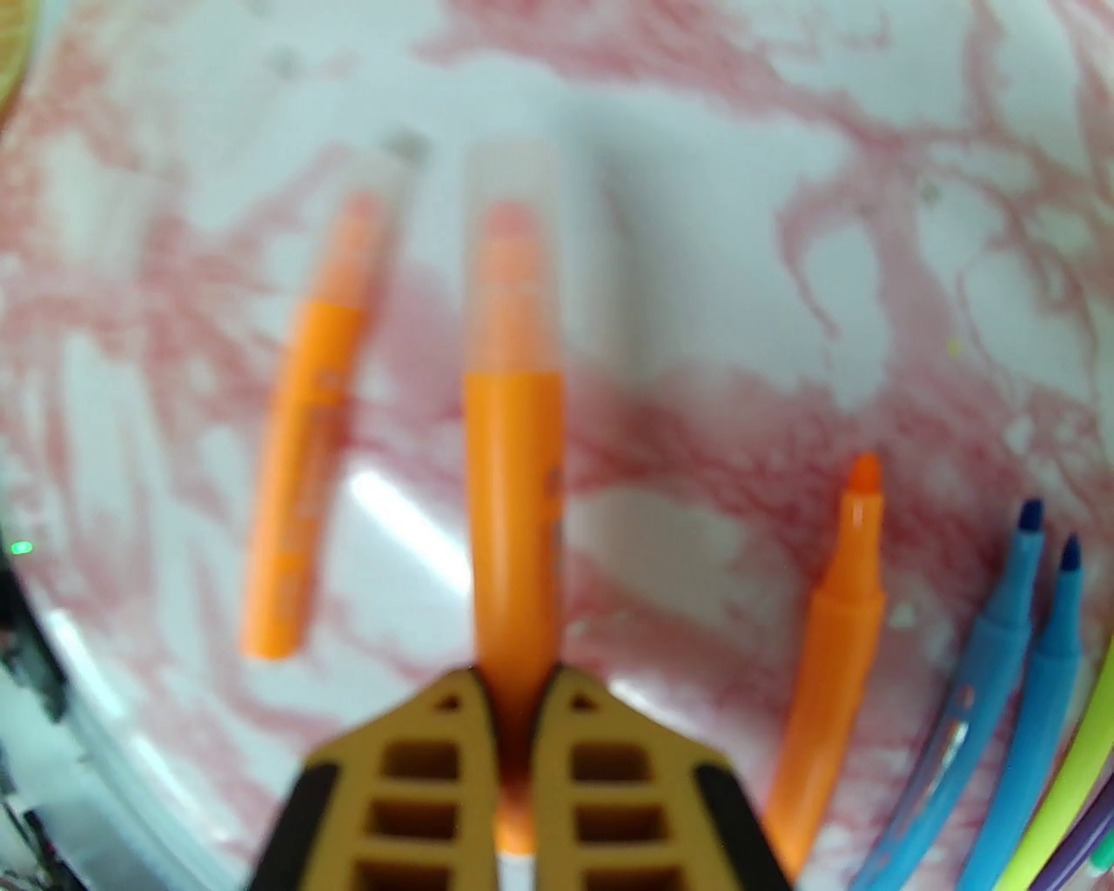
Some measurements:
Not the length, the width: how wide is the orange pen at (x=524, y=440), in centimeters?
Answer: 1.4 centimeters.
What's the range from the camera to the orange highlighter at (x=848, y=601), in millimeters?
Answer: 88 millimeters.
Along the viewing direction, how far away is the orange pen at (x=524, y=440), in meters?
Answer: 0.081 meters.
